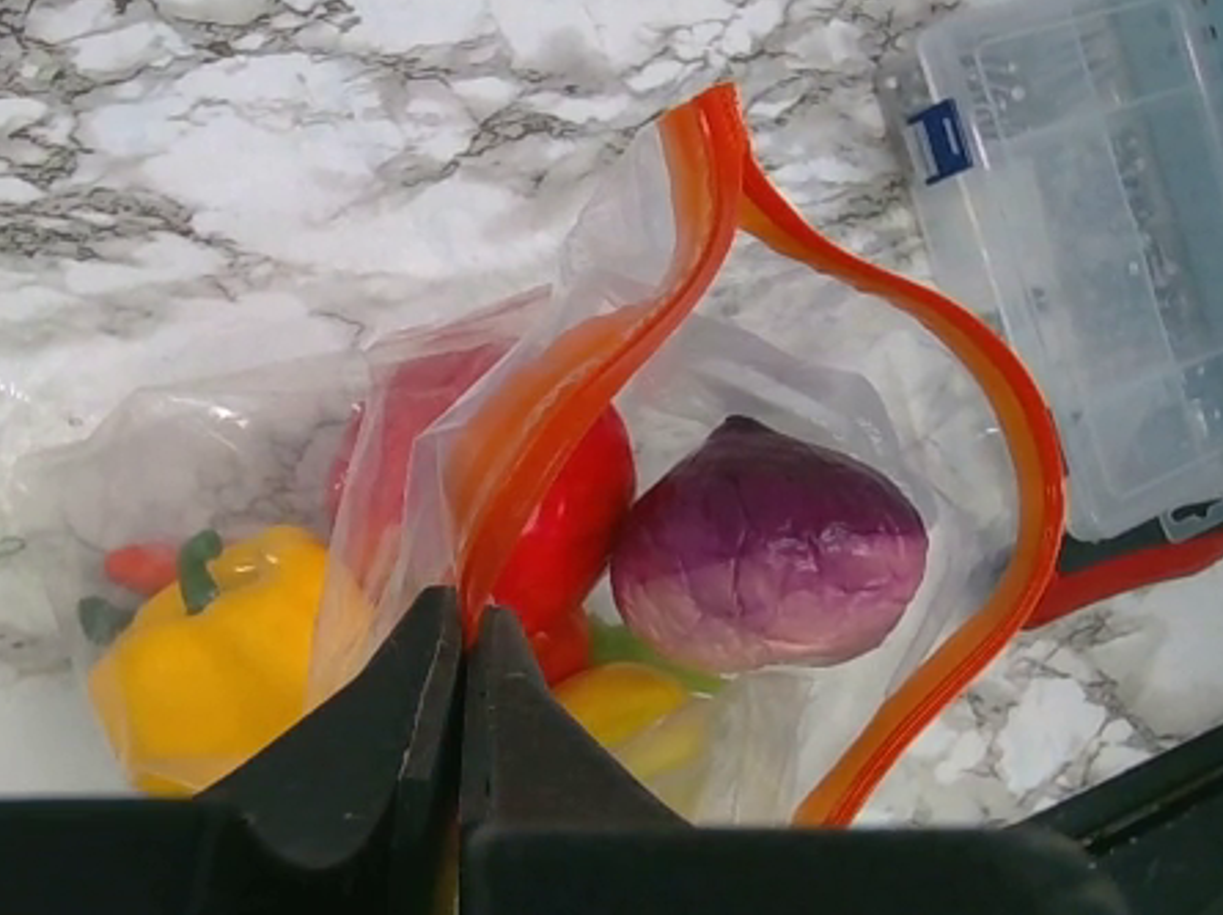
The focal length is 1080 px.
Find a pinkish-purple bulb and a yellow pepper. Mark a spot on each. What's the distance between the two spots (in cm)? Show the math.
Pinkish-purple bulb: at (770, 553), depth ~ 23.5 cm
Yellow pepper: at (199, 682), depth ~ 26.8 cm
Difference in the image plane ~ 13.9 cm
Depth difference = 26.8 - 23.5 = 3.3 cm
Distance = sqrt(difference in the image plane**2 + depth difference**2) = sqrt(13.9**2 + 3.3**2) = 14.3 cm
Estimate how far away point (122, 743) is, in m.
0.268
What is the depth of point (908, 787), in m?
0.414
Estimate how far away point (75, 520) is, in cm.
32.1
